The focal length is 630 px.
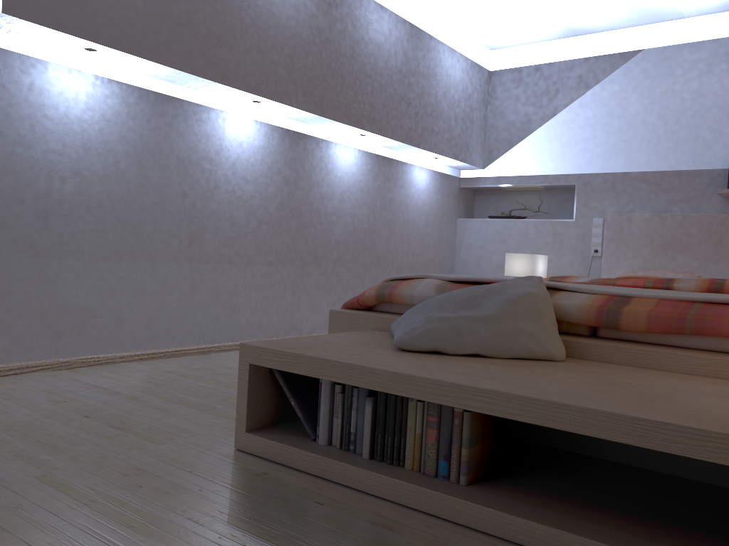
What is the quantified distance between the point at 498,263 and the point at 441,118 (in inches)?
51.9

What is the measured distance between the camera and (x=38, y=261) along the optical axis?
2.66 m

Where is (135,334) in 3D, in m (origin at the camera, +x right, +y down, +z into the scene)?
(-1.10, 0.30, 3.05)

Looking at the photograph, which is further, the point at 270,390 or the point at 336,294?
the point at 336,294

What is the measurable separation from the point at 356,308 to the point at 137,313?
121cm

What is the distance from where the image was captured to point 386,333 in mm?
2201

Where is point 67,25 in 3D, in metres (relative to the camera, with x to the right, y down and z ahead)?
(-1.16, -0.97, 2.47)

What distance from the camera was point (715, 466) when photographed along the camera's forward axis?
1555 mm

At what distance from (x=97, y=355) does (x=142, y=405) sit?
2.66 feet

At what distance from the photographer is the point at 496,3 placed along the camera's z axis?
172 inches

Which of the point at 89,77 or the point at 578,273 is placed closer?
the point at 89,77

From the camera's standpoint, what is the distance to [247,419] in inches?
69.9

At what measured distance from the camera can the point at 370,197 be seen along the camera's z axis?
14.7ft

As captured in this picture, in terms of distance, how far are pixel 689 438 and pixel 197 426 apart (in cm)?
144

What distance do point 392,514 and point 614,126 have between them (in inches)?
163

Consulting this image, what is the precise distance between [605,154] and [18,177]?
394 cm

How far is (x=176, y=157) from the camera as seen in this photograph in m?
3.17

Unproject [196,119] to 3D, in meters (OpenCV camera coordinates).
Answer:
(-0.86, -0.79, 3.26)

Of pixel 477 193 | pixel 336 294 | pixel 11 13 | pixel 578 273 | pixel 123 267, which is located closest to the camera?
pixel 11 13

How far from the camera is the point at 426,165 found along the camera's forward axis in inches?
199

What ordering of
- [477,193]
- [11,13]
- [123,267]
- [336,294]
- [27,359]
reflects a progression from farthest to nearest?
[477,193] → [336,294] → [123,267] → [27,359] → [11,13]

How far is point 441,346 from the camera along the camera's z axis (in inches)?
69.4

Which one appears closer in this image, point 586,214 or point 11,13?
point 11,13
